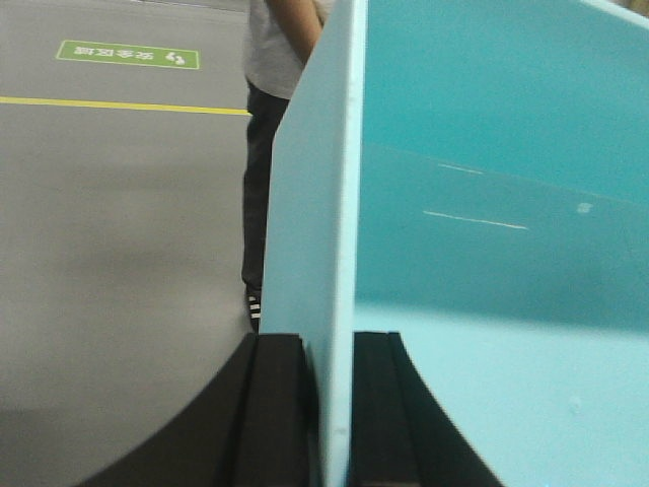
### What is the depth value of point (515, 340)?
236 mm.

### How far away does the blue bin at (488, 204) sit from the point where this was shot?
253 mm.

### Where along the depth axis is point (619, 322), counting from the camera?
259 mm.

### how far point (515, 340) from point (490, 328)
13 mm.

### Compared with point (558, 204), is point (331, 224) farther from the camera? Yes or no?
No.

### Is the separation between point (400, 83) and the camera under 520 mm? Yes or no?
Yes.

